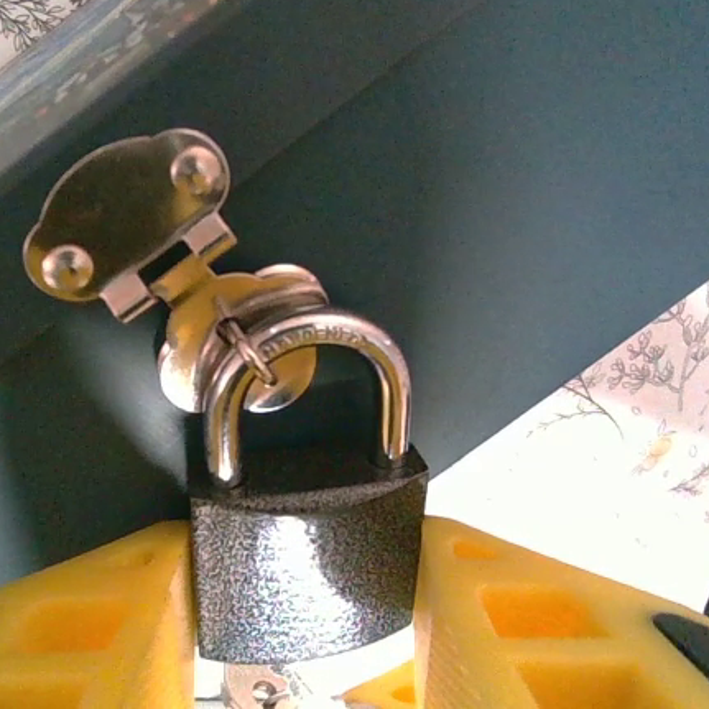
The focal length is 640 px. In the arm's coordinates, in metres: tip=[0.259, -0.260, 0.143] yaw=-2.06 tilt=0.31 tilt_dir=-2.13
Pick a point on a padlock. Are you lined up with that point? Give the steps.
Padlock: at (306, 535)
Where the gripper would land: (300, 549)
Offset right in the image ~ -0.002 m
Offset up in the image ~ 0.012 m
Image right, in the arm's axes = (cos(yaw), sin(yaw)) = (cos(-2.06), sin(-2.06)) = (-0.470, -0.883)
Image up, in the arm's axes = (-sin(yaw), cos(yaw)) = (0.883, -0.470)
Move = offset right * image right + offset up * image up = -0.002 * (-0.470, -0.883) + 0.012 * (0.883, -0.470) = (0.012, -0.004) m
Goal = tip + move = (0.259, -0.260) + (0.012, -0.004) = (0.271, -0.264) m
Distance to move = sqrt(0.012**2 + (-0.004)**2) = 0.013 m
Lined up (within 0.02 m)? 0.013 < 0.02, so yes
